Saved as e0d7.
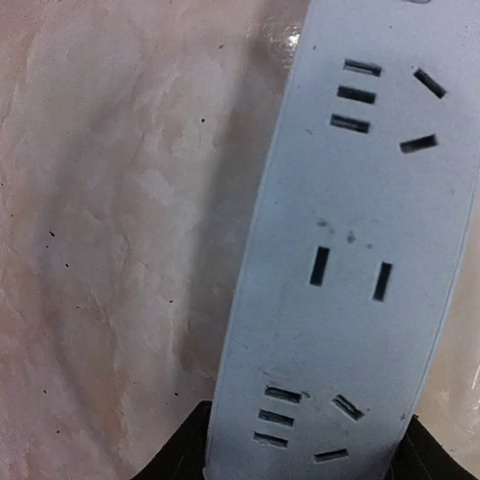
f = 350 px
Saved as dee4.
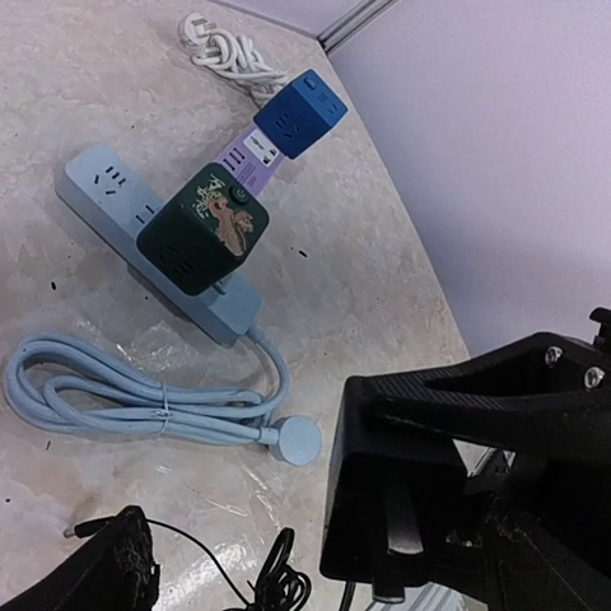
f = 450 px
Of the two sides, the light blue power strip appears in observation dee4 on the left.
